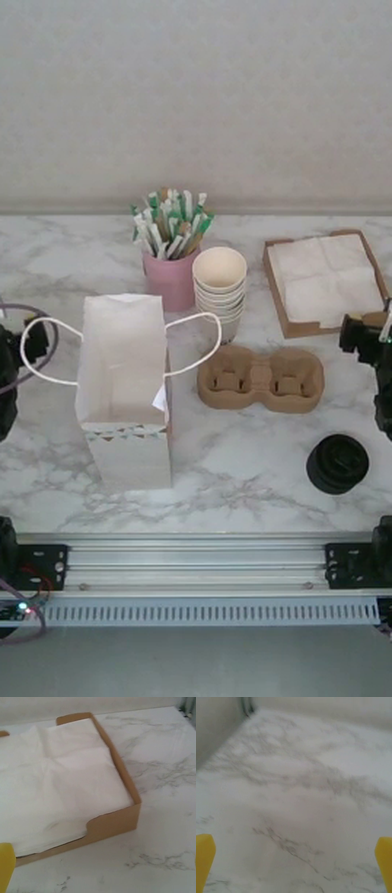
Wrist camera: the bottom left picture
If I wanted my jaws lined up with the brown tray at pixel (113, 822), how far would I slide sideways?

9 millimetres right

